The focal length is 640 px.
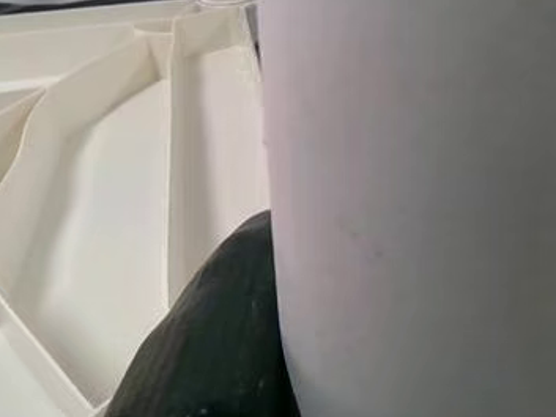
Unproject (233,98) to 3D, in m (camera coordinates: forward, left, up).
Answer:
(0.415, 0.027, 0.071)

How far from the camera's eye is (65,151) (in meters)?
0.382

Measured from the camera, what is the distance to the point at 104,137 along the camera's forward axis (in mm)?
408

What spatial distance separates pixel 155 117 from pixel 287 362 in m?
0.379

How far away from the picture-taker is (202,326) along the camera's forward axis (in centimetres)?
6.4

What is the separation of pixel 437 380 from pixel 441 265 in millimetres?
10

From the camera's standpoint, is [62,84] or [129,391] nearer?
[129,391]

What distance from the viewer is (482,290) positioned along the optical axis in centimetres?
5.0

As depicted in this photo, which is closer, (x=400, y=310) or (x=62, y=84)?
(x=400, y=310)

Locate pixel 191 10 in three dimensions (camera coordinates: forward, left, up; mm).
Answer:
(524, 69, 161)

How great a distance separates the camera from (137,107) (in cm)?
44.4

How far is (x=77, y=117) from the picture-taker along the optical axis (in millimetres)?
415

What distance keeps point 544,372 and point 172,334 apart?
35 millimetres

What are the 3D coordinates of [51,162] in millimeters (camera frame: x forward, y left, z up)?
(368, 123, 26)

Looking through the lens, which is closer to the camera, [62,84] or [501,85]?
[501,85]

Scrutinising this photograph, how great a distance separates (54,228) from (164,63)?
208mm

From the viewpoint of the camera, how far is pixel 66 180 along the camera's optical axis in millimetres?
357

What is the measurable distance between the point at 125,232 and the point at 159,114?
0.139m

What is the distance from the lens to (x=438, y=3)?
1.86 inches

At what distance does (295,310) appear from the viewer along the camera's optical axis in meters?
0.059
